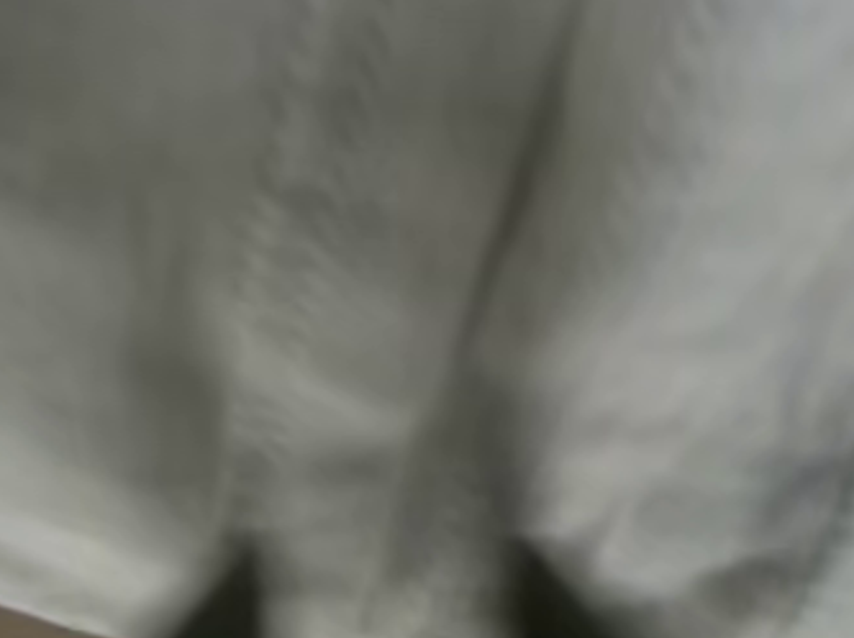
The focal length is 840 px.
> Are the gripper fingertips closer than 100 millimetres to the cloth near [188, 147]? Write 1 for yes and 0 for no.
1
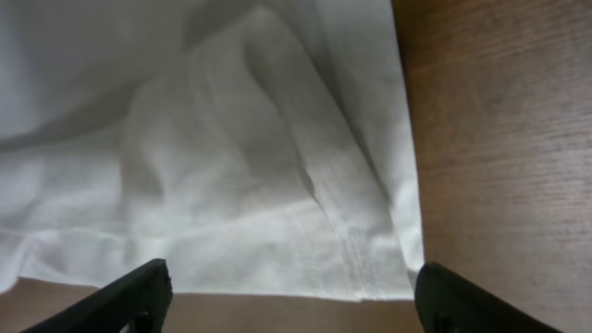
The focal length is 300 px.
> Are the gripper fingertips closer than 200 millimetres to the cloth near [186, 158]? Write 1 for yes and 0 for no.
1
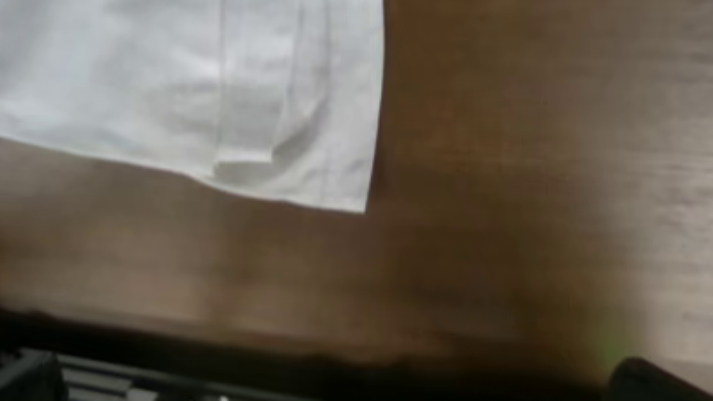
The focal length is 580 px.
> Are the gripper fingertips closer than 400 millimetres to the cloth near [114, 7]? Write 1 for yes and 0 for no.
1
